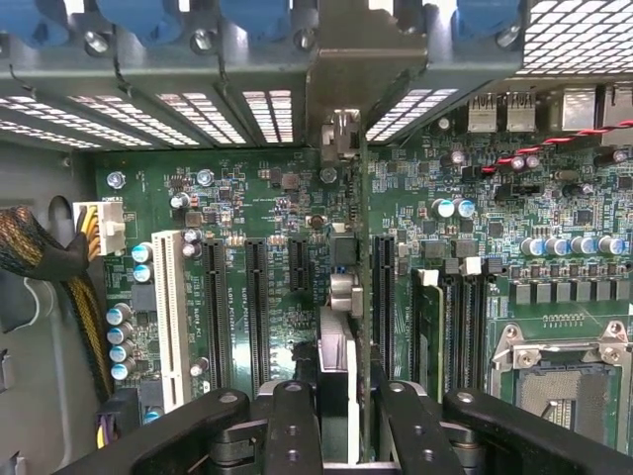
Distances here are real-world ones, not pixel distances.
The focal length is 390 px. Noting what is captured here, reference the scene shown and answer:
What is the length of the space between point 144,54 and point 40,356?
0.135m

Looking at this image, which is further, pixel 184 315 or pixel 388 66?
pixel 184 315

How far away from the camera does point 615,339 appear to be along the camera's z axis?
0.203 meters

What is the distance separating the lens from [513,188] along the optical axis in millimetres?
180

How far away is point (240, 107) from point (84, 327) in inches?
5.27

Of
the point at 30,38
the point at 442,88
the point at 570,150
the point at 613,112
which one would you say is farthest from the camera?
the point at 570,150

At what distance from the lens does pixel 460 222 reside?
193mm

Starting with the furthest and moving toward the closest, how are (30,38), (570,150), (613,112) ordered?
(570,150), (613,112), (30,38)

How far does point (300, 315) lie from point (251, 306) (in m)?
0.024

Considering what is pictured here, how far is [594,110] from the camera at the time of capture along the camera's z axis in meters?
0.165

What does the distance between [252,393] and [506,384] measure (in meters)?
0.132

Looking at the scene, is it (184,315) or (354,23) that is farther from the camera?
(184,315)

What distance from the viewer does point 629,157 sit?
0.194 metres

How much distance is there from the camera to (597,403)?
0.673ft

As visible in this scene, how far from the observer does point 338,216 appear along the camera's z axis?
0.191 meters

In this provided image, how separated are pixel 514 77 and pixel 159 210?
164 millimetres

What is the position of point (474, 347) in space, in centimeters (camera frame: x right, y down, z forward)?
(8.1, 5.4, 19.7)

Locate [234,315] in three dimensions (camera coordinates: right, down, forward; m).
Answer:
(-0.040, 0.036, 0.192)

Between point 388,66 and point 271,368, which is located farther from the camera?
point 271,368

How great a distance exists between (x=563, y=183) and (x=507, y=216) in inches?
1.28

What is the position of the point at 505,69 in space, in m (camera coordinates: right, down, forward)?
(0.040, -0.036, 0.080)

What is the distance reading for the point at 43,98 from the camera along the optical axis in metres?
0.091

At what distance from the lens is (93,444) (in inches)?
7.28
